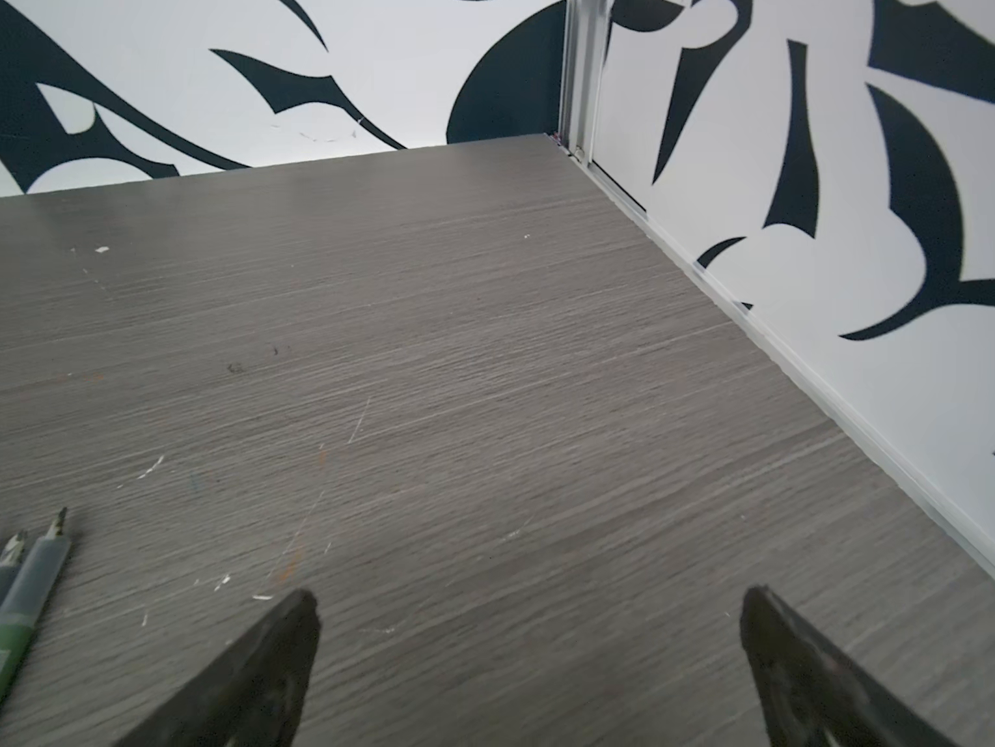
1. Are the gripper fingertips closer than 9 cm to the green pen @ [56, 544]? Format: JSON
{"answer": false}
